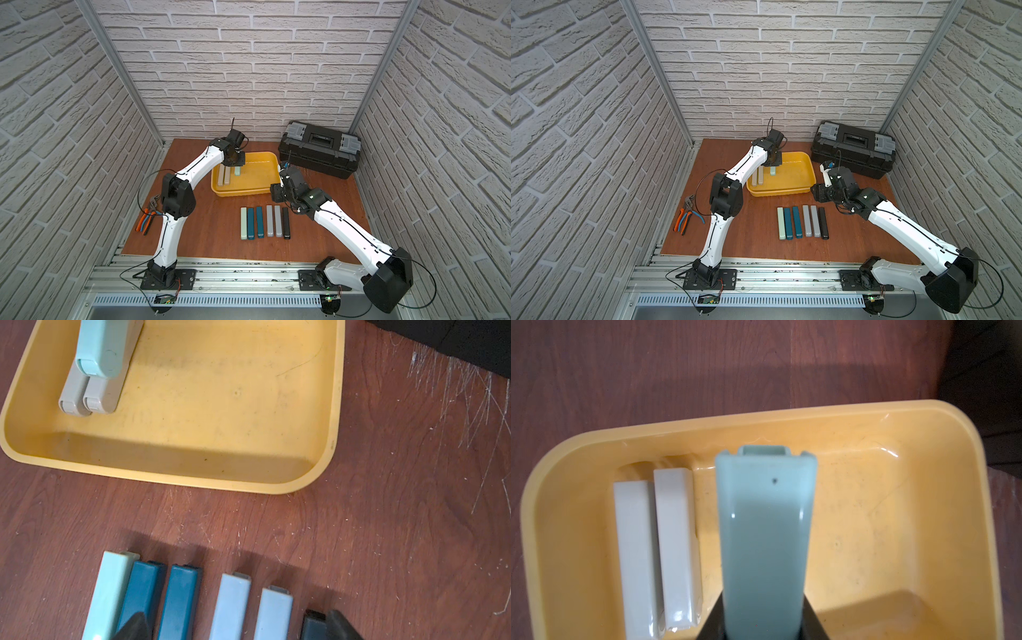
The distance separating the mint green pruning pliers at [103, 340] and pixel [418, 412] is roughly 32.0 cm.
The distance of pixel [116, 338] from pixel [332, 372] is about 20.2 cm.
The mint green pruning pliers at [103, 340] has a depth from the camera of 23.5 cm.
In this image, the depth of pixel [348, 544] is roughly 28.4 cm.
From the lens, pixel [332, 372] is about 26.6 cm away.
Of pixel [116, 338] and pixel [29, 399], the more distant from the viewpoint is pixel [29, 399].
